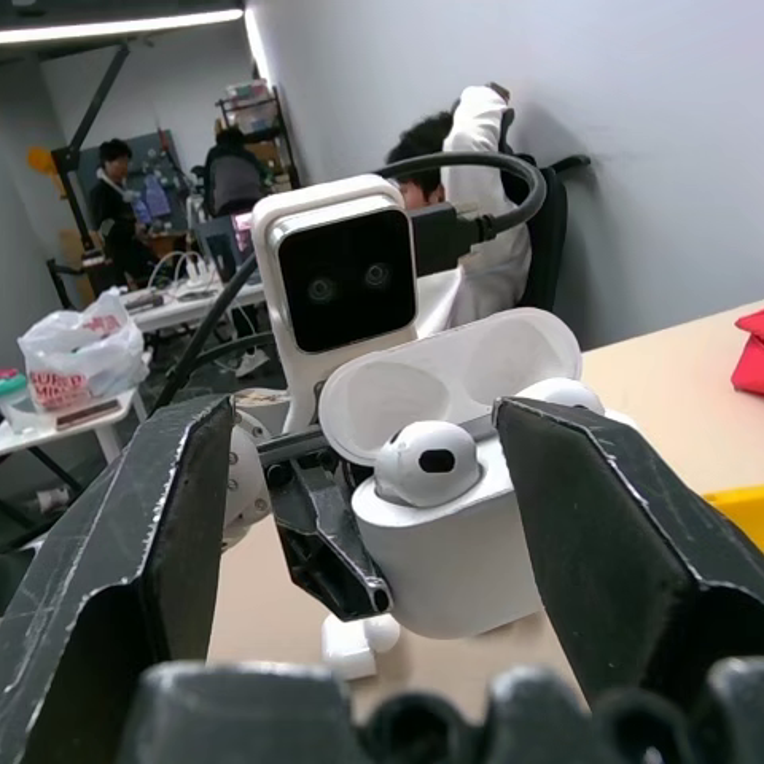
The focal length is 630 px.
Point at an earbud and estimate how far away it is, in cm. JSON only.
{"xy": [424, 468], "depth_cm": 12.6}
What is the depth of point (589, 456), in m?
0.07
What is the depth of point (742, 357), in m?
0.59
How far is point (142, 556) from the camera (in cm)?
5.9
